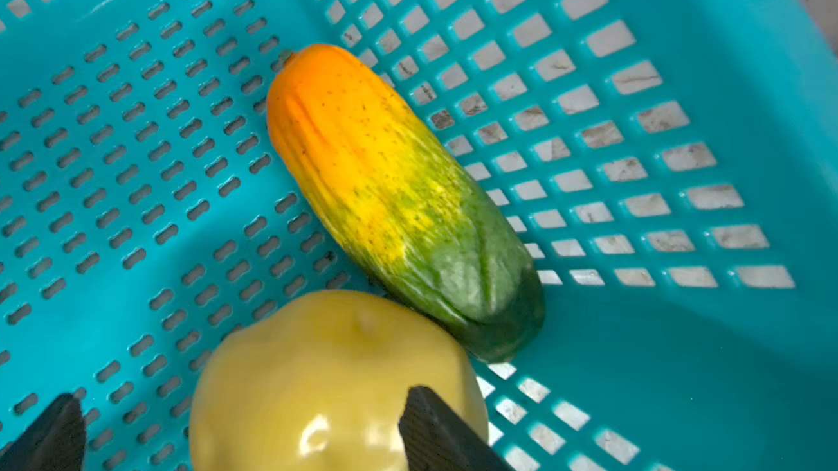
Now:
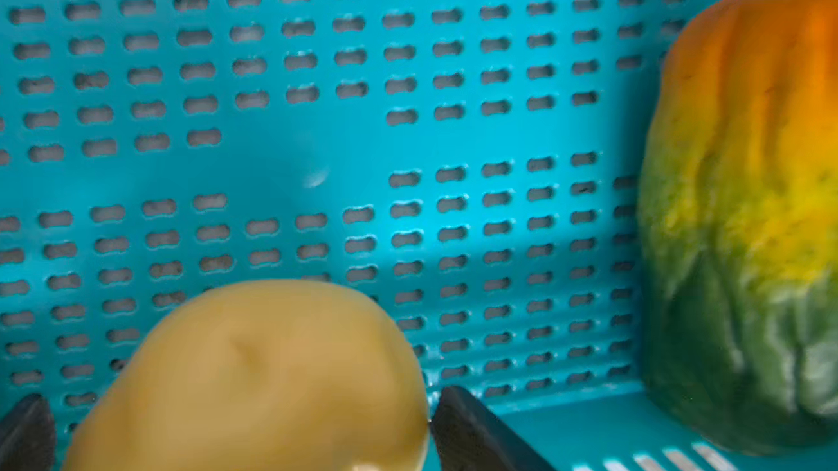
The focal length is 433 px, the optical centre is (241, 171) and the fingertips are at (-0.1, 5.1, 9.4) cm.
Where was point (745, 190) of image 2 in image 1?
[337, 217]
